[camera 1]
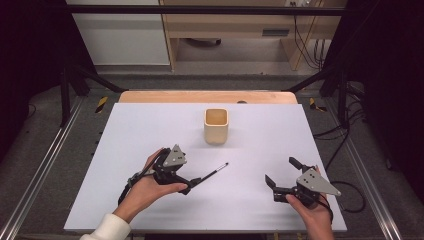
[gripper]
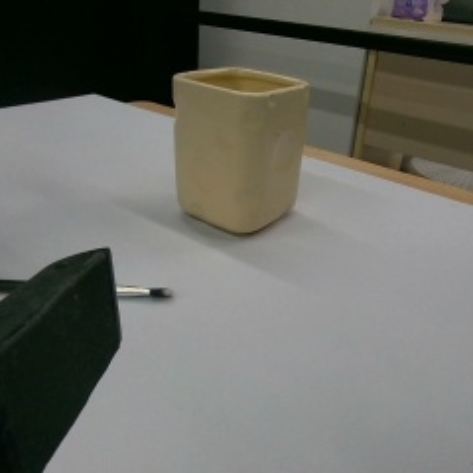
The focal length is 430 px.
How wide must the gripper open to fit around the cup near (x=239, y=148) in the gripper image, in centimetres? 9.8 centimetres.
